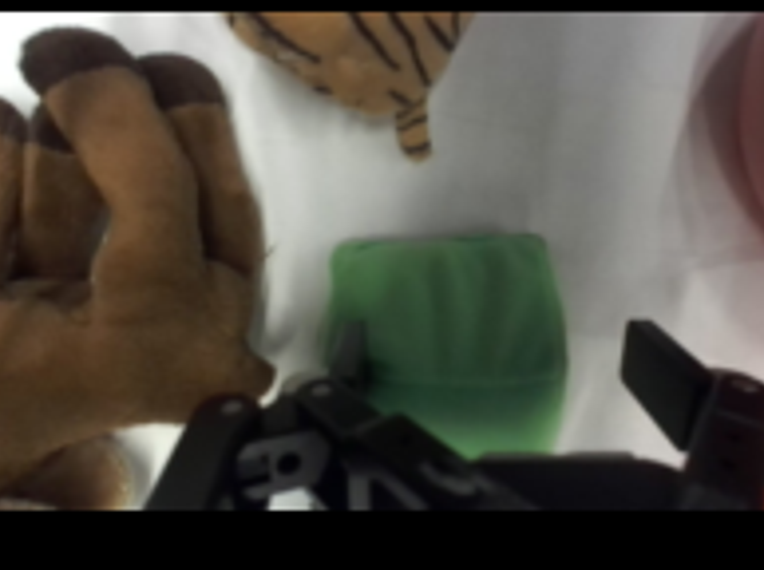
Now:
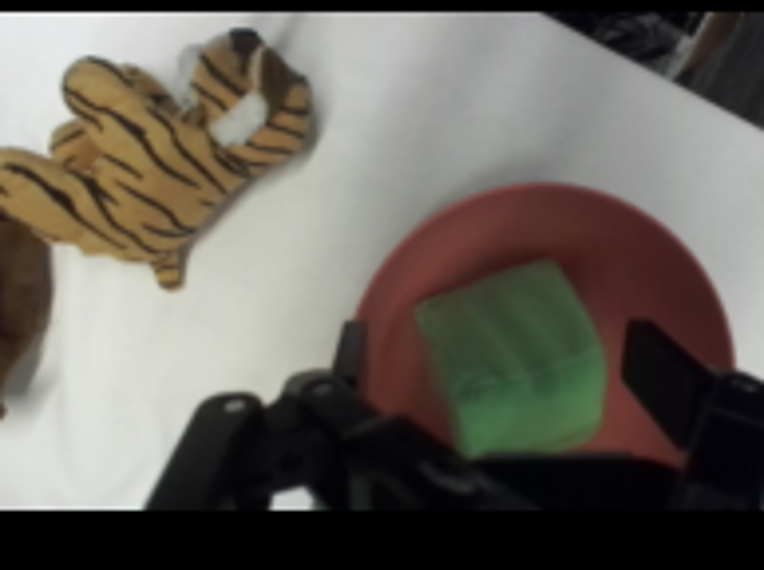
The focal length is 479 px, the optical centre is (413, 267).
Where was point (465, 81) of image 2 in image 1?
out of view
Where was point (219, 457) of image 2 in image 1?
on the gripper
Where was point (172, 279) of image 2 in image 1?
[422, 139]
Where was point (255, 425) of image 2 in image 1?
on the gripper
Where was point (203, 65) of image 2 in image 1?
out of view
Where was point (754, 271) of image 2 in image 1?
out of view
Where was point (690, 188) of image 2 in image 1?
out of view
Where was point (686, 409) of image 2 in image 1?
on the gripper
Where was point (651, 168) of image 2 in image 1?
out of view
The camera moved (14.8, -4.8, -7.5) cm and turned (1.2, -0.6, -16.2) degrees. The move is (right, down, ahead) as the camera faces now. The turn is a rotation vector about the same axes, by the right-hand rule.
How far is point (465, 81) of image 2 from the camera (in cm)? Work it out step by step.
In image 1: out of view, so can't triangulate
Depth ≈ 26.7 cm
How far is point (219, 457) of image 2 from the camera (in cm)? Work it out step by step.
In image 1: it moves with the camera, so can't triangulate
Depth ≈ 8.6 cm
